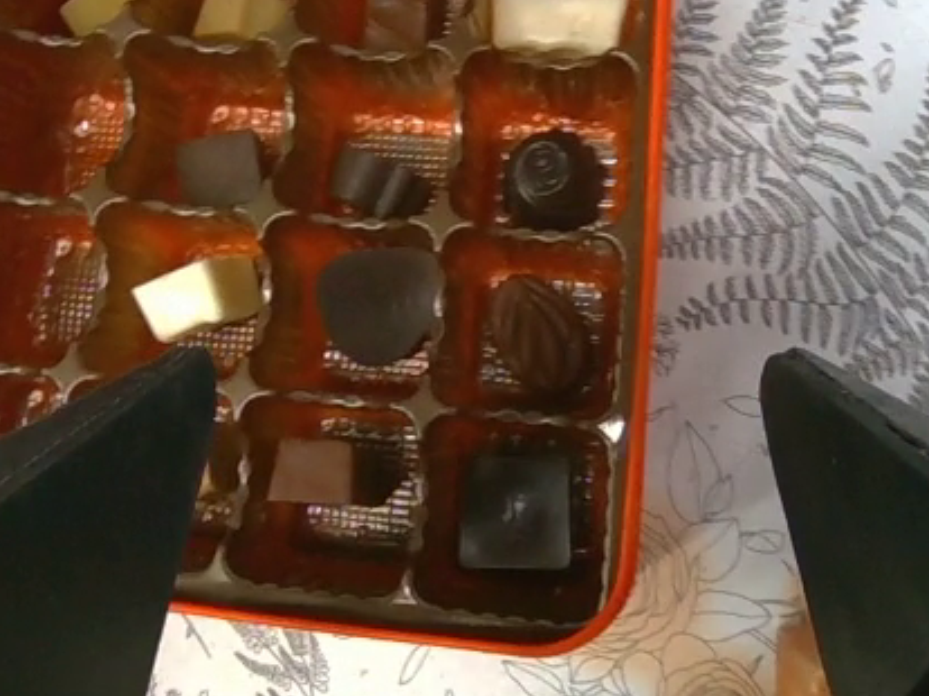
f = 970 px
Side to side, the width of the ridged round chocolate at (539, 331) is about 2.3 cm.
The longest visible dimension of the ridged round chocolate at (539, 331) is 3.3 cm.
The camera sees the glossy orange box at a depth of 26.3 cm.
